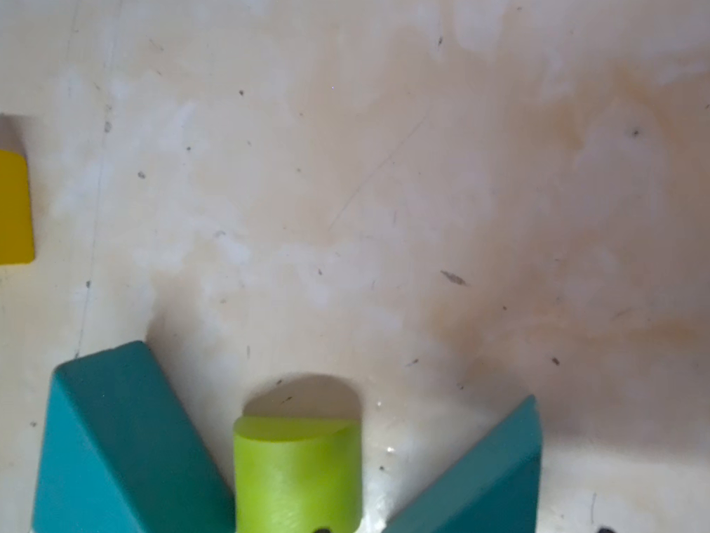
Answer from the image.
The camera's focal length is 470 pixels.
Roughly how far is the surface at <65, 521> from the surface at <626, 512> in the actual scene? Measure in inches.
approximately 5.6 in

The lime-green stub near <297, 484> is how far from the camera? Measure in inches.
approximately 4.9 in

the depth at the surface at <158, 59>? Measure in inches.
approximately 5.9 in

How much distance separates the camera from the surface at <598, 426>? Measure in inches.
approximately 4.6 in

Camera-to-surface at <65, 521> range? Measure in inches.
approximately 5.1 in

From the camera, how far is the surface at <118, 357>? Measure in inches.
approximately 5.5 in

